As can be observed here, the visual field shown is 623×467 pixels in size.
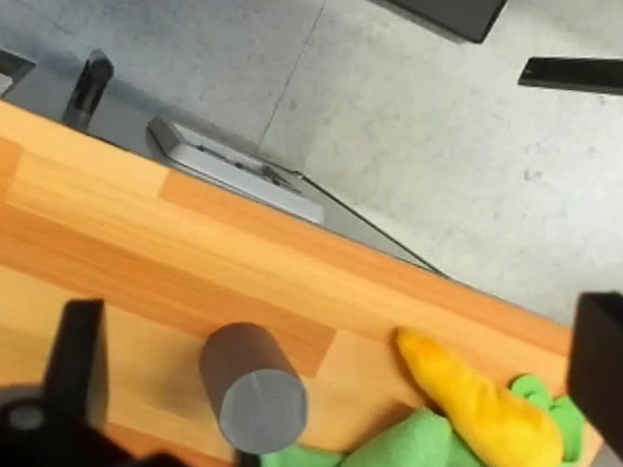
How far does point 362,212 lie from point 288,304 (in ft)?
2.268

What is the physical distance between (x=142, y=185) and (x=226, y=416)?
131mm

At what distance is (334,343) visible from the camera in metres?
0.480

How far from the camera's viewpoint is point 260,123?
109.2 centimetres

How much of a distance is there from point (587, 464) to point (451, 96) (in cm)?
69.6

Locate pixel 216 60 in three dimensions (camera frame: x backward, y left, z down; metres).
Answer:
(-1.054, 0.119, -0.214)

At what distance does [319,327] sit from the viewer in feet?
1.569

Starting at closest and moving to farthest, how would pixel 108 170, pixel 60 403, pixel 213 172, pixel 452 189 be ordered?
1. pixel 60 403
2. pixel 108 170
3. pixel 213 172
4. pixel 452 189

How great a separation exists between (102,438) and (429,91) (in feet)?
3.471

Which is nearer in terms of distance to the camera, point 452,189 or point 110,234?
point 110,234

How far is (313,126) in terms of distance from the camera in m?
1.109

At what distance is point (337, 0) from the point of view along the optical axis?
1.067 meters

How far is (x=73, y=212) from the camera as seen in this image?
443 mm

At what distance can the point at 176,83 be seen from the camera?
1051 millimetres

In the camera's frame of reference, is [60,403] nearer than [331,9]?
Yes

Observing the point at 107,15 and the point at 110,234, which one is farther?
the point at 107,15

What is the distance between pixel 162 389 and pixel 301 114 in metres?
0.677

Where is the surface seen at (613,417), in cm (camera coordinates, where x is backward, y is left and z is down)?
(-15.5, -5.1, 3.1)

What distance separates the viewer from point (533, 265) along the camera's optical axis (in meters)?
1.243

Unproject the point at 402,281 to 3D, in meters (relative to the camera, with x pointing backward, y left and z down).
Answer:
(-0.481, -0.049, 0.026)

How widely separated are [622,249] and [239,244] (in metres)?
0.927

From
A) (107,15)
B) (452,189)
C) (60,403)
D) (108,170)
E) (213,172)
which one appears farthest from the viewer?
(452,189)

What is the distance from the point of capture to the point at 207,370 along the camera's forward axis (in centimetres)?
43.7
